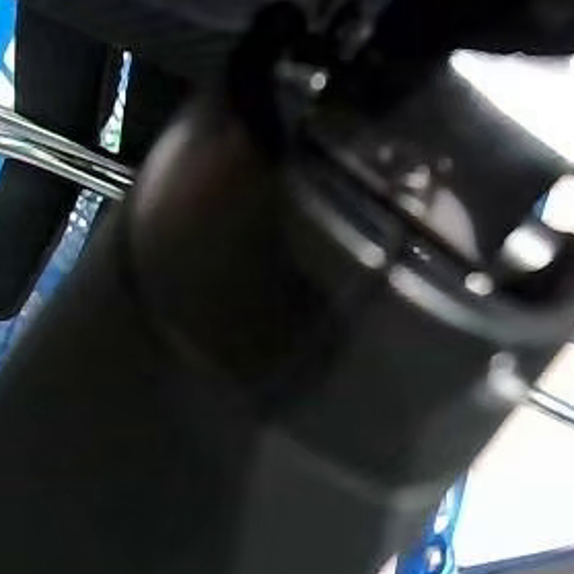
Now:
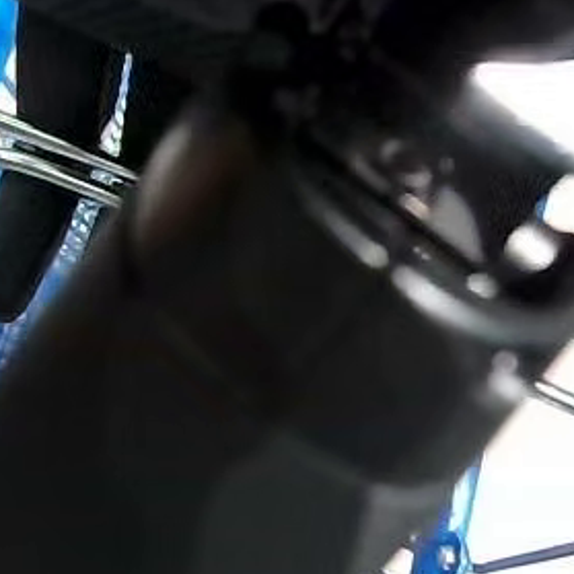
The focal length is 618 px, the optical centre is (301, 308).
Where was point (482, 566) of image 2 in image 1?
hidden
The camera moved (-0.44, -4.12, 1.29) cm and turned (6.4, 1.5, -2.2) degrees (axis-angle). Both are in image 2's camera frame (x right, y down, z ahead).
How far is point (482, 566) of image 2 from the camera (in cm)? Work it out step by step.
In image 1: hidden, so can't triangulate
Depth ≈ 67.1 cm
